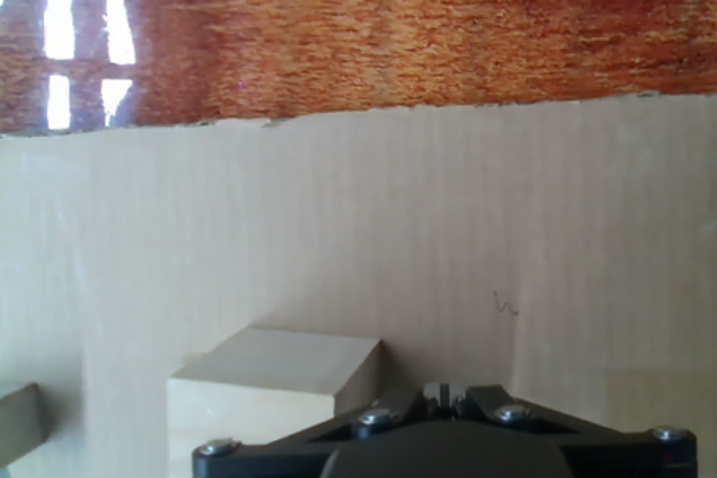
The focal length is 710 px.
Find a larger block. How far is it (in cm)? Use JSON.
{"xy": [280, 379], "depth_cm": 24.7}
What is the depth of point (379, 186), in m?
0.29
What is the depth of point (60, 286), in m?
0.31
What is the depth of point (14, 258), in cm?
31.6
